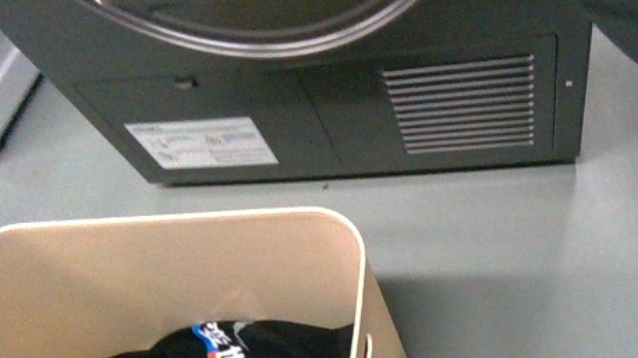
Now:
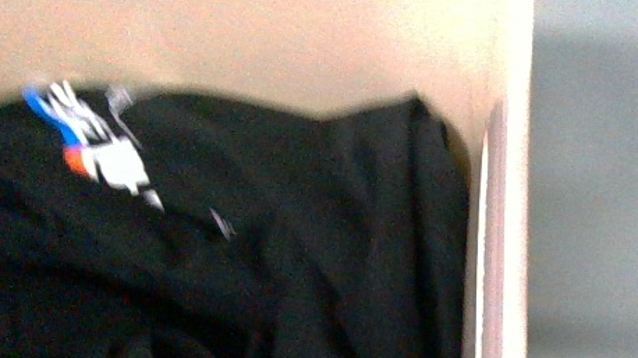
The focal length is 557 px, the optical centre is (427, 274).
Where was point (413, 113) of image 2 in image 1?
hidden
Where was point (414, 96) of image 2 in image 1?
hidden
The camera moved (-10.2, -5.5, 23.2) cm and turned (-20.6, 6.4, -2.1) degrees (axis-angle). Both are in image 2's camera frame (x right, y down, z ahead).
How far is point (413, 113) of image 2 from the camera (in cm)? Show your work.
Same point in image 1: hidden, so can't triangulate
Estimated depth ≈ 25.8 cm
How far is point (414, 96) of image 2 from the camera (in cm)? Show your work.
Same point in image 1: hidden, so can't triangulate
Estimated depth ≈ 25.7 cm
